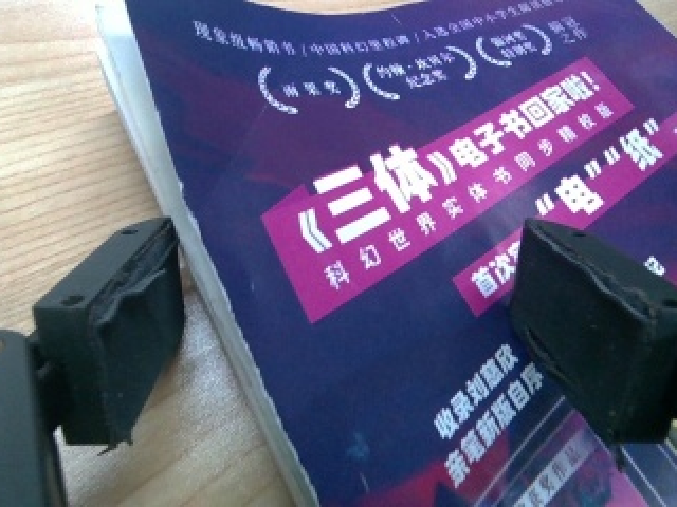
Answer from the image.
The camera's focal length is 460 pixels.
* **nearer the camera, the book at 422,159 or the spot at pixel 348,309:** the spot at pixel 348,309
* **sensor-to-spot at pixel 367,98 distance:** 12.0 centimetres
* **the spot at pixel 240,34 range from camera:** 9.5 centimetres
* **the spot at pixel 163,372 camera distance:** 9.6 centimetres
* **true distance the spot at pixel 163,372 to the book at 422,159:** 7.9 centimetres
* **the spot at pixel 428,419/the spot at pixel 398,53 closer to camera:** the spot at pixel 428,419
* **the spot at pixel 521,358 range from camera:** 9.4 centimetres
